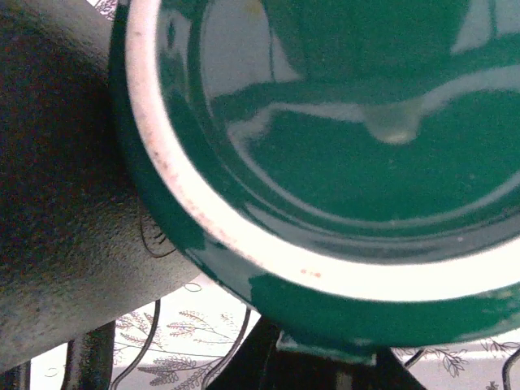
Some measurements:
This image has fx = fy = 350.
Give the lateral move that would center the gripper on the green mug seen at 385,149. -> Seen from the wrist camera, the green mug seen at 385,149 is offset from the fingertips by 14 mm right.
